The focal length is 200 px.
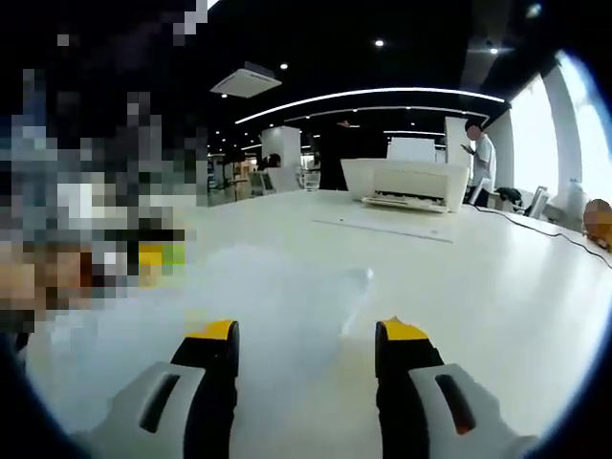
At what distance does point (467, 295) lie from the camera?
0.145m

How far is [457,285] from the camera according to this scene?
0.163m

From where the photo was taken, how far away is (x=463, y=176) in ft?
1.417

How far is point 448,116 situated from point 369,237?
5850 millimetres

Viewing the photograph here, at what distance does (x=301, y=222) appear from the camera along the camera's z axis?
43.0 centimetres

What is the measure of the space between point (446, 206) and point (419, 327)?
1.798ft

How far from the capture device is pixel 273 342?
11.8cm

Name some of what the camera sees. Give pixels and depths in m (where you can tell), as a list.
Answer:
- papers (277, 296): 0.172 m
- printer (406, 184): 0.580 m
- single sheet (382, 225): 0.388 m
- person (481, 158)

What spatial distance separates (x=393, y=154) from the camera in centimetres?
80.0

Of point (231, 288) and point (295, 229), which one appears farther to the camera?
point (295, 229)

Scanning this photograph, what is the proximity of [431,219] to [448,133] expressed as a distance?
5271 millimetres

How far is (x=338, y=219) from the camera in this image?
17.66 inches

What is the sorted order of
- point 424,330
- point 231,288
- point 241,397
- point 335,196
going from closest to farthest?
point 241,397 → point 424,330 → point 231,288 → point 335,196

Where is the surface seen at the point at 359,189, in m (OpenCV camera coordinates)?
(0.183, -0.152, 0.679)

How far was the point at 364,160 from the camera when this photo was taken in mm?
599

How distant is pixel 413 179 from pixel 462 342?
22.49 inches

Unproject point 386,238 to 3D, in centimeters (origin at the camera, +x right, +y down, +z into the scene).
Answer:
(13.2, 0.9, 31.5)

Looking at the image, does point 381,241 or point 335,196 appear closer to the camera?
point 381,241
